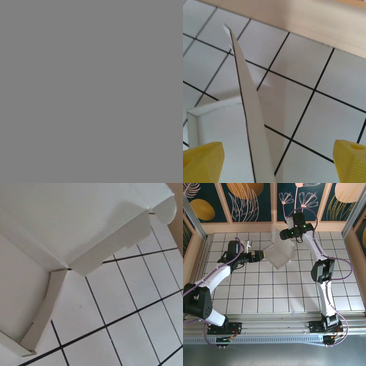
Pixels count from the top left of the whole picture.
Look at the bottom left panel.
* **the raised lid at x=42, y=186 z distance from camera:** 29.8 centimeters
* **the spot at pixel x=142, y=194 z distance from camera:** 29.0 centimeters
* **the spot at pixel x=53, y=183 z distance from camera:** 29.4 centimeters
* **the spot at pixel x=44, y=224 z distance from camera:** 32.7 centimeters
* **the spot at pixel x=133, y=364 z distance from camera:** 43.7 centimeters
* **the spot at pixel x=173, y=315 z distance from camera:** 59.2 centimeters
